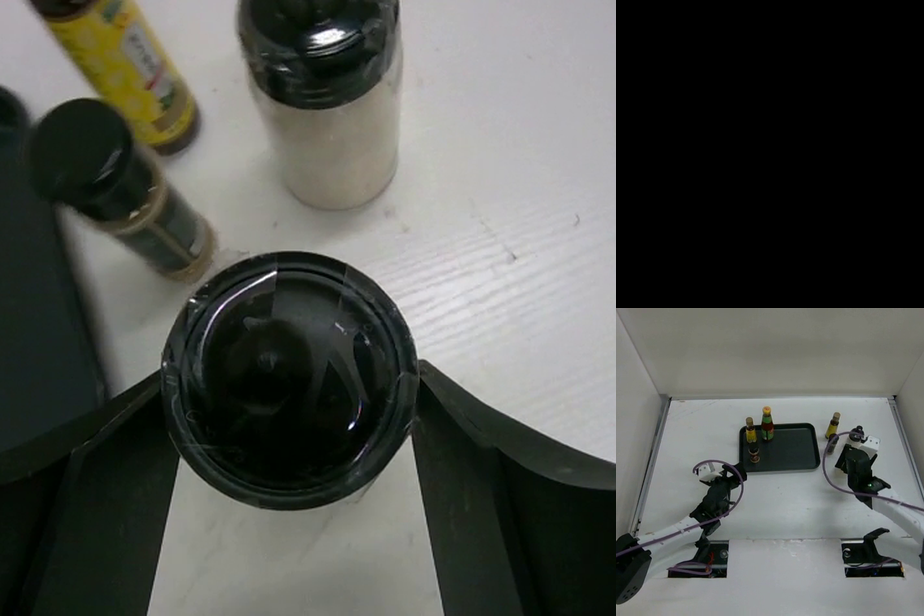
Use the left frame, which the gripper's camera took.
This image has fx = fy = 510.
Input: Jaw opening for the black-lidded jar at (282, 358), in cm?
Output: 6.1 cm
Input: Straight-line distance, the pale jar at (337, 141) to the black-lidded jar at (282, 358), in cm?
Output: 12.1 cm
